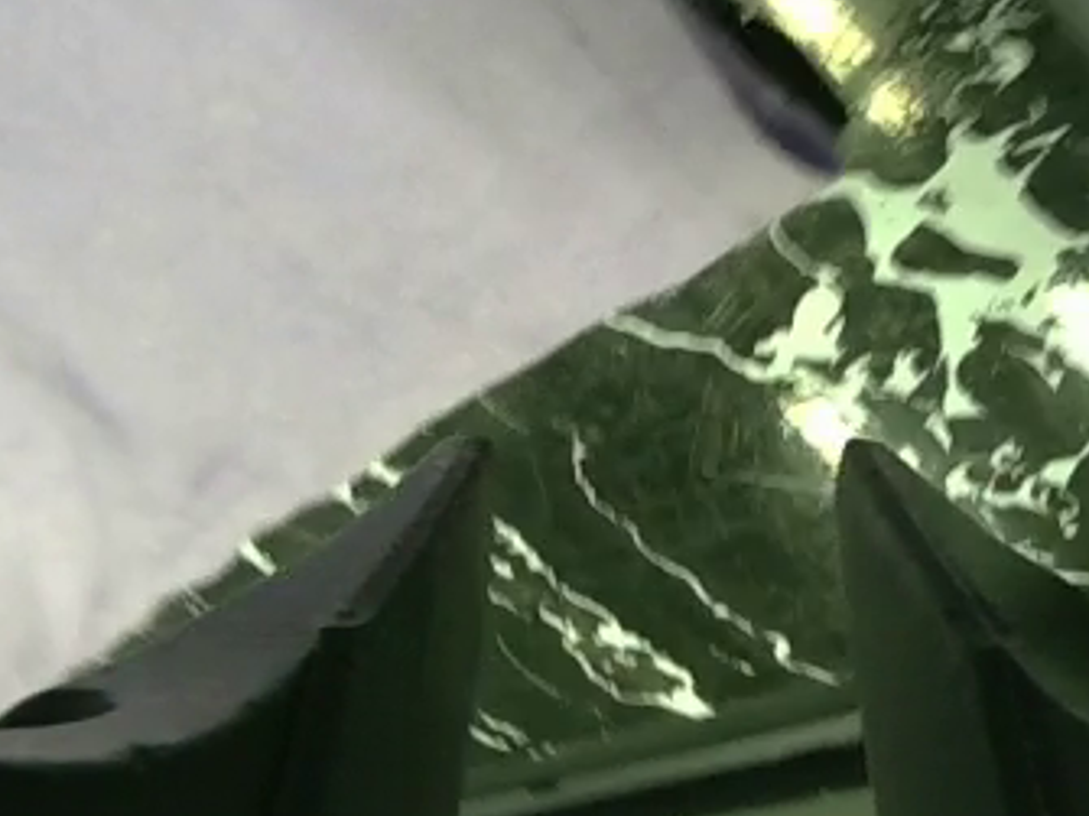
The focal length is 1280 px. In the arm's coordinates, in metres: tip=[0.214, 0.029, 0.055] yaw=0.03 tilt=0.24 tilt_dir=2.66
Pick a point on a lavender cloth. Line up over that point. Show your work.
Lavender cloth: at (138, 99)
Where the gripper would land: (733, 211)
Error right in the picture ≈ -0.091 m
Error up in the picture ≈ 0.010 m
Picture right, in the arm's axes = (cos(yaw), sin(yaw)) = (cos(0.03), sin(0.03)) = (1.000, 0.030)
Picture up, in the arm's axes = (-sin(yaw), cos(yaw)) = (-0.030, 1.000)
Move = error right × picture right + error up × picture up = -0.091 × (1.000, 0.030) + 0.010 × (-0.030, 1.000) = (-0.091, 0.007) m
Target = tip + move = (0.214, 0.029) + (-0.091, 0.007) = (0.123, 0.036) m
Distance to move = √((-0.091)² + 0.007²) = 0.091 m
Lined up already (within 0.02 m)? 0.091 ≥ 0.02, so no
